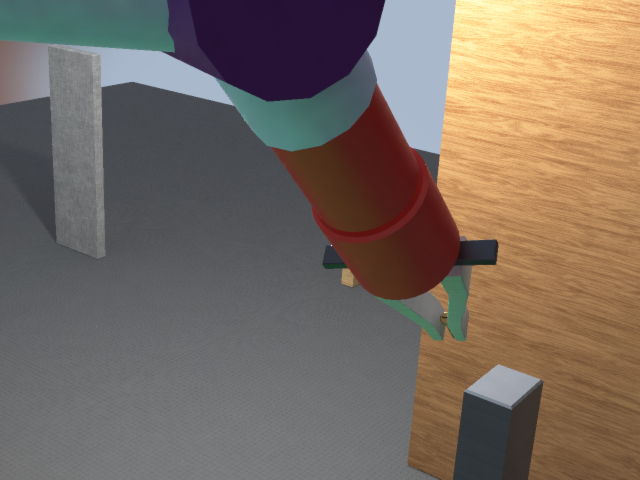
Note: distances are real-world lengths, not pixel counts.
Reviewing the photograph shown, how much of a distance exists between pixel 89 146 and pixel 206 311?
77.0 cm

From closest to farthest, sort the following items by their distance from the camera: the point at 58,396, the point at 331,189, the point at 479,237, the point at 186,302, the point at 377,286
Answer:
1. the point at 331,189
2. the point at 377,286
3. the point at 479,237
4. the point at 58,396
5. the point at 186,302

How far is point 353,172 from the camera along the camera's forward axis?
16.31 inches

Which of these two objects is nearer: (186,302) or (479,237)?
(479,237)

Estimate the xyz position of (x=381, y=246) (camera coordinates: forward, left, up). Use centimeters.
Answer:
(45.4, -2.9, -0.3)

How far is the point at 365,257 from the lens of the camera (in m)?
0.464

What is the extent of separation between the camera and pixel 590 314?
206.3 cm

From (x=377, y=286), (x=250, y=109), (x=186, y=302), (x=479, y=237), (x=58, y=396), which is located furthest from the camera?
(x=186, y=302)

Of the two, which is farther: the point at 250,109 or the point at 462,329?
the point at 462,329

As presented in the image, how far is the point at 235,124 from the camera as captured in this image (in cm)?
565.6

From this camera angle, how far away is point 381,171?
423 mm

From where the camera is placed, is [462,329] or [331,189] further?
[462,329]

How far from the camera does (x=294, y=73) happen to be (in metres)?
0.335

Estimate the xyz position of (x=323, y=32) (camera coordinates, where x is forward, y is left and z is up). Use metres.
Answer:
(0.335, -0.001, 0.072)

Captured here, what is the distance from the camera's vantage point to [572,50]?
1.937 metres

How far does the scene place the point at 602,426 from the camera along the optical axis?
2.116 m

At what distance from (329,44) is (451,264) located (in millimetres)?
186

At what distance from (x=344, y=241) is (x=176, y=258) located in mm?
3282

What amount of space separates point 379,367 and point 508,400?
1.319 meters

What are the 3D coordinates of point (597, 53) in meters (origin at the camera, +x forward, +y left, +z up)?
(1.908, -0.550, 0.370)

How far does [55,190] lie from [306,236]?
102.0 centimetres

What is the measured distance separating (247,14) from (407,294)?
8.36 inches

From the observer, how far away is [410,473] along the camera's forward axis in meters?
2.447
